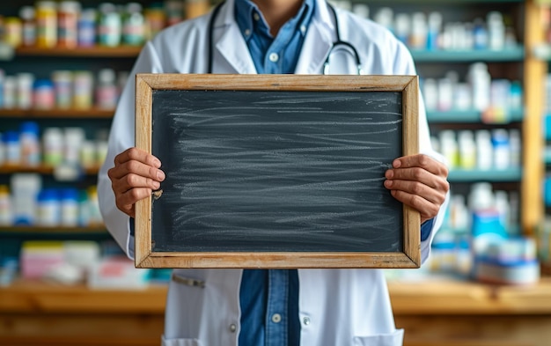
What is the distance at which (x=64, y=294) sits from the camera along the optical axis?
3.52m

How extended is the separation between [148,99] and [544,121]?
3.22 meters

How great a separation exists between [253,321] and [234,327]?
0.05 meters

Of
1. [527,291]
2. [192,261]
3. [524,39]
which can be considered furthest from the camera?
[524,39]

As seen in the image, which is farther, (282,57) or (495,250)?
(495,250)

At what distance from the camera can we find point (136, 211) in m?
1.46

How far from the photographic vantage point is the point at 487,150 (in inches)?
159

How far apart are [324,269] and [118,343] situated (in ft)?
7.21

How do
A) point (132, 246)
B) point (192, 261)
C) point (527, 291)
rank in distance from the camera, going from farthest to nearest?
point (527, 291), point (132, 246), point (192, 261)

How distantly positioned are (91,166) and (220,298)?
2575 millimetres

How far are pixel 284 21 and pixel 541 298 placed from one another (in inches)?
90.5

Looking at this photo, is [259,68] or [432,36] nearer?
[259,68]

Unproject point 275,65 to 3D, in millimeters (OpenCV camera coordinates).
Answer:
(-1, -295, 1767)

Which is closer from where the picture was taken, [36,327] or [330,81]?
[330,81]

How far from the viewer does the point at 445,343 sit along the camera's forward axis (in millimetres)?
3410

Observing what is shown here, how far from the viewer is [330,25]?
6.03ft

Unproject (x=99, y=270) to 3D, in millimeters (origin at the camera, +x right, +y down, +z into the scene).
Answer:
(-995, 551, 3621)

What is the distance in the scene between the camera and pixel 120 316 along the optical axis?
3.57m

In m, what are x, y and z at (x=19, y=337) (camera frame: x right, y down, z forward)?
(-1.43, 0.92, 3.59)

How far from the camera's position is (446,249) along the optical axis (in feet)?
12.9

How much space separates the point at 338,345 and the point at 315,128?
0.60 m

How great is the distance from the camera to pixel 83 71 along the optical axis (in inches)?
165

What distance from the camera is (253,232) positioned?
4.96 feet
